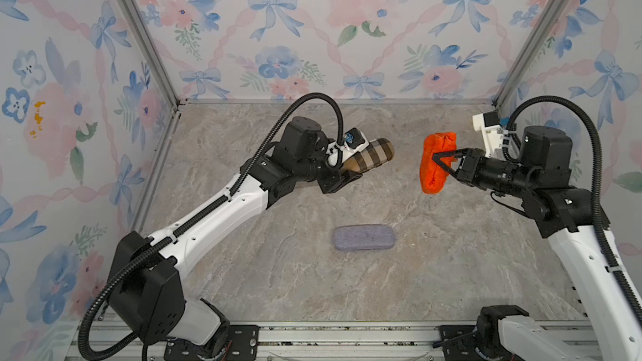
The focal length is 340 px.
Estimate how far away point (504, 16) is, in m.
1.010
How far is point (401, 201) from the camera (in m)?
0.991
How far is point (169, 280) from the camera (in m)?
0.407
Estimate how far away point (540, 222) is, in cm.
50.7
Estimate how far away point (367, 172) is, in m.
0.764
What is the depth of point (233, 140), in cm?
112.3
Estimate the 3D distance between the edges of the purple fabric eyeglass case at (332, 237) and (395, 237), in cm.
16.4
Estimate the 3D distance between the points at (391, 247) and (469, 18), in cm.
70.6
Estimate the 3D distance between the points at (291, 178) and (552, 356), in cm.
49.2
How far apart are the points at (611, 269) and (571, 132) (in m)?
0.612
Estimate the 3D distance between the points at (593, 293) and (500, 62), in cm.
87.3
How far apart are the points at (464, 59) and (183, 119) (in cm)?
98.5
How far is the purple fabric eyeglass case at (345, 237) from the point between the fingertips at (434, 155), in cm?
33.4
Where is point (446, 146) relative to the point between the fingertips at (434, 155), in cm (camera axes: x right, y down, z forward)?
1.9, -1.8, -2.0
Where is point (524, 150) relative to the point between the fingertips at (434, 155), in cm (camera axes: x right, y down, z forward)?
9.9, -1.5, -14.2
